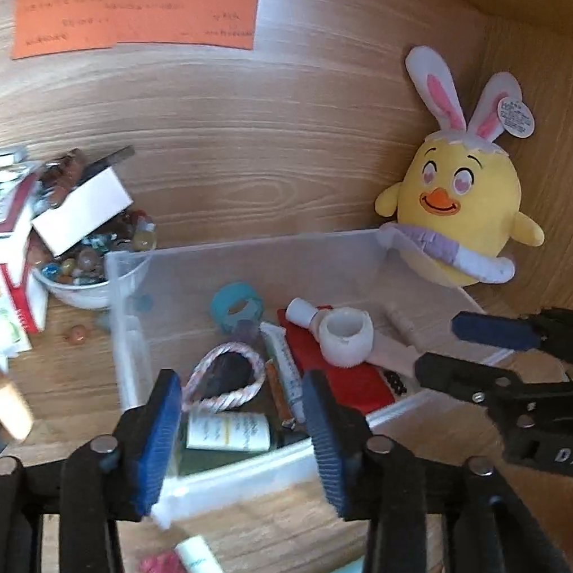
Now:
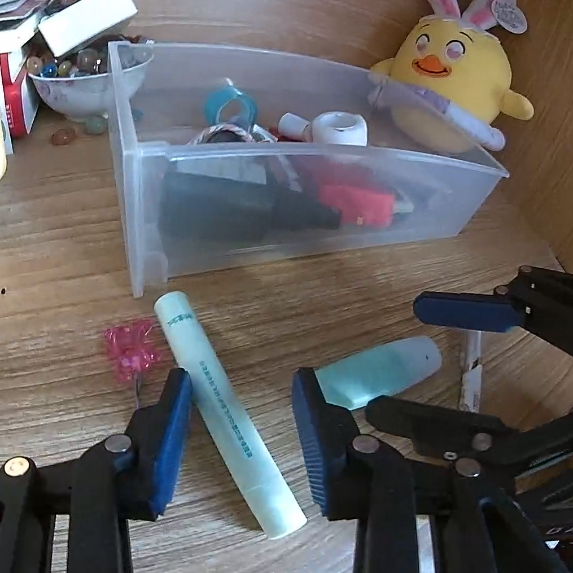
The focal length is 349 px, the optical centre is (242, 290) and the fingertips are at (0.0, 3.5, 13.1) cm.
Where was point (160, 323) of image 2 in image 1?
[182, 564]
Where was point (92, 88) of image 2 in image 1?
[98, 293]
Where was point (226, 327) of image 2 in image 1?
[238, 552]
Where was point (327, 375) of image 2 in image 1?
out of view
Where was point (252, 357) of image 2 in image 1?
out of view
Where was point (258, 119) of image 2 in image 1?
[265, 314]
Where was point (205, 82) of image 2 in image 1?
[209, 279]
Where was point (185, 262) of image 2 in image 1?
[202, 498]
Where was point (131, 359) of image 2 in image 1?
out of view
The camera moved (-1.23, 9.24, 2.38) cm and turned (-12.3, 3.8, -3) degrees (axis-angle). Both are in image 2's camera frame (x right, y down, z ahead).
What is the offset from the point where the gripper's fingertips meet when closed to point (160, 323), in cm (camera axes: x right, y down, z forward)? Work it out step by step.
Same point in image 1: (182, 564)
Lens distortion: too large to triangulate
Depth ≈ 14.3 cm
Right of the camera = (x - centre x) × depth / focal length = (160 - 242) × 14.3 / 349 = -3.4 cm
Down from the camera = (y - centre y) × depth / focal length = (323 - 290) × 14.3 / 349 = 1.4 cm
From the fingertips = (right, down, depth) - fingertips = (-3.4, 1.4, 14.3) - (0.0, 3.5, 13.1) = (-3.4, -2.1, 1.2) cm
Is that point where the fingertips would close? no
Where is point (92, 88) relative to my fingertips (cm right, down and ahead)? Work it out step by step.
Same point in image 1: (98, 293)
Lens distortion: too large to triangulate
Depth ≈ 20.5 cm
Right of the camera ≈ -10.9 cm
Down from the camera ≈ -14.7 cm
From the fingertips = (right, down, depth) - fingertips = (-10.9, -14.7, 20.5) - (0.0, 3.5, 13.1) = (-10.9, -18.2, 7.4) cm
Is that point where the fingertips would close? no
